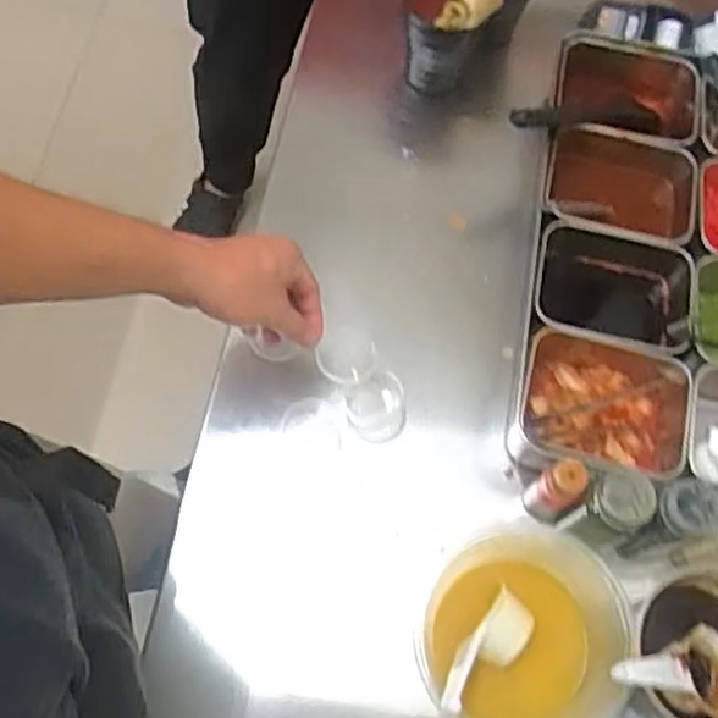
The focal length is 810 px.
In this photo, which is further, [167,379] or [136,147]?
[136,147]

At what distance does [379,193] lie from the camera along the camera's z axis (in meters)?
1.176

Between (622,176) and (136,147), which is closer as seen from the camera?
(622,176)

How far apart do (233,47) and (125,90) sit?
67.0 centimetres

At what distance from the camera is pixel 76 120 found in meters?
1.833

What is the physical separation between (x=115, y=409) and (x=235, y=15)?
647mm

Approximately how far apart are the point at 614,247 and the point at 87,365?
93.8 centimetres

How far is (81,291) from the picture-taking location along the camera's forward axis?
1.598 ft

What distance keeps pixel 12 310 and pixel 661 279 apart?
39.44 inches

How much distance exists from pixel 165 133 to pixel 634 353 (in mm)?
1443

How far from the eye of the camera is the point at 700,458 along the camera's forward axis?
0.647 m

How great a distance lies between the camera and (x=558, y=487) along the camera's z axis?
585 mm

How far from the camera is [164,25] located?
1.661 metres

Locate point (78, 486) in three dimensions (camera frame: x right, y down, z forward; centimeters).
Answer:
(-17.2, 7.8, 49.6)

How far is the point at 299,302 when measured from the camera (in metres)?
0.615

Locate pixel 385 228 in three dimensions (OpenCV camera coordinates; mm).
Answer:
(38, -187, 1175)

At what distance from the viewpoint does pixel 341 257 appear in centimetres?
124.3

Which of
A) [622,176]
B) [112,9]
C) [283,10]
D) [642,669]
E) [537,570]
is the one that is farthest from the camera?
[112,9]

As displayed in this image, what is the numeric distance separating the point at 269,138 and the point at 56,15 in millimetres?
692

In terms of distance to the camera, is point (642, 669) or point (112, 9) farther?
point (112, 9)

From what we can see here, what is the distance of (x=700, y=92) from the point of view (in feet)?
2.508

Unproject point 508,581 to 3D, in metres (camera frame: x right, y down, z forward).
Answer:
(0.112, 0.167, 0.602)

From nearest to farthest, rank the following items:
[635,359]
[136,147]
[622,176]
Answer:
1. [635,359]
2. [622,176]
3. [136,147]
